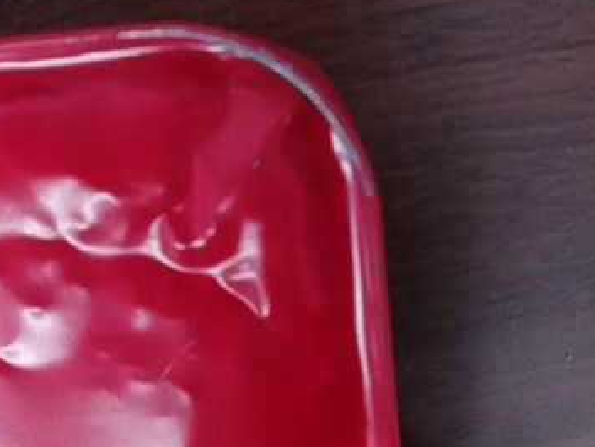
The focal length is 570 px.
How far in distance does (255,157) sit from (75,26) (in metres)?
0.029

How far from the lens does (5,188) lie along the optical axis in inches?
2.85

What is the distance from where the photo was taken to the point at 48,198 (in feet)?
0.238

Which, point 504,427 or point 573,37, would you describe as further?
point 504,427

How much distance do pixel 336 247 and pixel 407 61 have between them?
0.083 ft

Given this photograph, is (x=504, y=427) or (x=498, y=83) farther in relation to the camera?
(x=504, y=427)

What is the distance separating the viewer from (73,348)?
3.18 inches

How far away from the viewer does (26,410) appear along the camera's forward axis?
85 millimetres

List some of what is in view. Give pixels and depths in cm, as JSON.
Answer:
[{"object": "flat red lid", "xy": [100, 324], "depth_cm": 7.9}]

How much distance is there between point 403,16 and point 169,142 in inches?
1.28

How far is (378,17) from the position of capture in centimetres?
6.6

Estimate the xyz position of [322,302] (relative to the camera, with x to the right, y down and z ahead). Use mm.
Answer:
(3, 11, 76)

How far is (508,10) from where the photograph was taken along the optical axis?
0.213ft

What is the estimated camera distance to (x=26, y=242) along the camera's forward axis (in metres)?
0.075

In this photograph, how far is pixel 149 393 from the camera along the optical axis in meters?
0.083

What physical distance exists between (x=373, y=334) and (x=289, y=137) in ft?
0.097

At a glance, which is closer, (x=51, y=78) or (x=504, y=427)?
(x=51, y=78)

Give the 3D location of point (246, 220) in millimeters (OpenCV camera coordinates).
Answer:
(-6, 0, 73)
